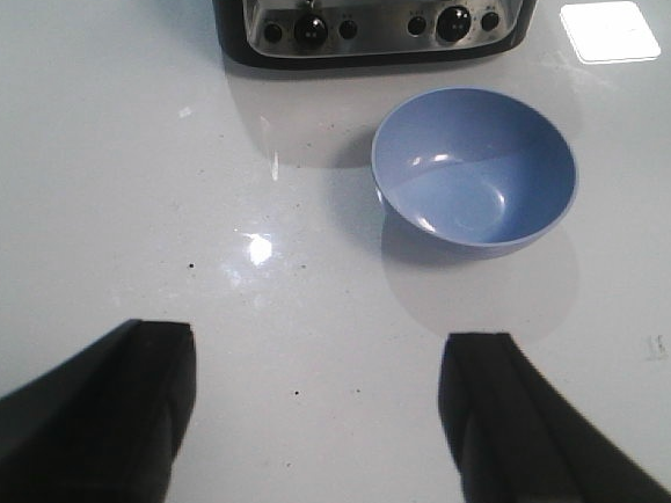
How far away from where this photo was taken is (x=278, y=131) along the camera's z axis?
1.498ft

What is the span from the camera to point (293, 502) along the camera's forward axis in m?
0.321

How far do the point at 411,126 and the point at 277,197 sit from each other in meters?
0.112

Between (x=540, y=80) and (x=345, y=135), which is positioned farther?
(x=540, y=80)

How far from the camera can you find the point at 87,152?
44.3cm

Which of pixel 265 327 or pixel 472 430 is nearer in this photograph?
pixel 472 430

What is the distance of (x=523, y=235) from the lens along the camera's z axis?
1.237 ft

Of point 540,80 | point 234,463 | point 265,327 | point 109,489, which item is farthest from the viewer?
point 540,80

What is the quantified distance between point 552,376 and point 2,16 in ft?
1.828

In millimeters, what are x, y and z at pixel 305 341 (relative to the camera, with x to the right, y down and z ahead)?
(-19, 58, 367)

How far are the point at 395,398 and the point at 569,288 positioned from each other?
14.3cm

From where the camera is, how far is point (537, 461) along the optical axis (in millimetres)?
79

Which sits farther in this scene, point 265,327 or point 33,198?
point 33,198

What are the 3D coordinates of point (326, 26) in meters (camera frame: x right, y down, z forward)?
(-0.007, -0.177, 0.442)

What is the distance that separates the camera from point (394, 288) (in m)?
0.388

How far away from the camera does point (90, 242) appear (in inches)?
15.82

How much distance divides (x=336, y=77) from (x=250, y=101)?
7.8 centimetres

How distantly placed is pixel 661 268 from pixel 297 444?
0.272 meters

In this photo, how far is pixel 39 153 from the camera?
44.1 cm

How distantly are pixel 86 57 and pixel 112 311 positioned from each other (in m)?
0.254

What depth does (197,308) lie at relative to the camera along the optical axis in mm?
377

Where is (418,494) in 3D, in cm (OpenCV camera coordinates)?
(4.6, 13.5, 32.4)

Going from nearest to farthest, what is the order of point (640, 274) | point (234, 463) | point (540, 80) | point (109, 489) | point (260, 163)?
point (109, 489), point (234, 463), point (640, 274), point (260, 163), point (540, 80)
